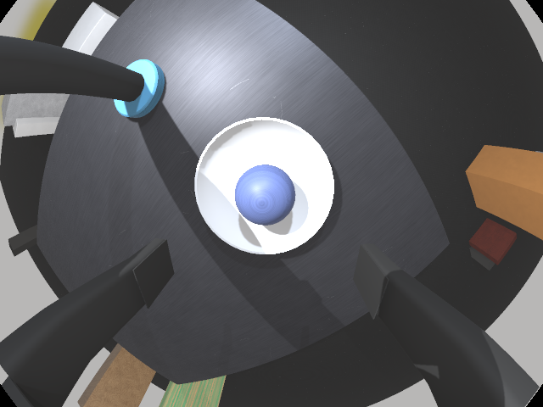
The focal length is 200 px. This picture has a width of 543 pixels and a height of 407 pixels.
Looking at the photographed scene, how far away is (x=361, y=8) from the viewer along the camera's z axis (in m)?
0.797

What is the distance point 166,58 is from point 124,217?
267mm

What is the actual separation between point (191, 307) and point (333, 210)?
30.7 cm

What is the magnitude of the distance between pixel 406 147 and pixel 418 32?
0.916 m

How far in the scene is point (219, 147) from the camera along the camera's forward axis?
8.92 inches

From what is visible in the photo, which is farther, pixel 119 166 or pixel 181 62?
pixel 119 166

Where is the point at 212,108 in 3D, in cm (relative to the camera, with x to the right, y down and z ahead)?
(-7.6, -12.2, 23.4)

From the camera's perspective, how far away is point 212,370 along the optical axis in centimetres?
40.3

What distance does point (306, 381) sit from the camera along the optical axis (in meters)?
1.795

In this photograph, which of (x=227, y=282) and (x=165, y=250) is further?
(x=227, y=282)

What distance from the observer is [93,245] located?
31.5 centimetres

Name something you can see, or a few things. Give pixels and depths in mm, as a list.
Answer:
- ball (265, 194): 189 mm
- bowl (250, 152): 243 mm

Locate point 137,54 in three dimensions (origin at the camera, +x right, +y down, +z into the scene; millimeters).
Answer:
(-214, -237, 210)

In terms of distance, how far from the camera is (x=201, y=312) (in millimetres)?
331

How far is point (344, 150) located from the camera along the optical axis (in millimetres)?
239

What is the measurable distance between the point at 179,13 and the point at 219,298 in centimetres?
47.8

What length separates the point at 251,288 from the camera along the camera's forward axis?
304mm

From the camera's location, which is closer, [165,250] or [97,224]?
[165,250]
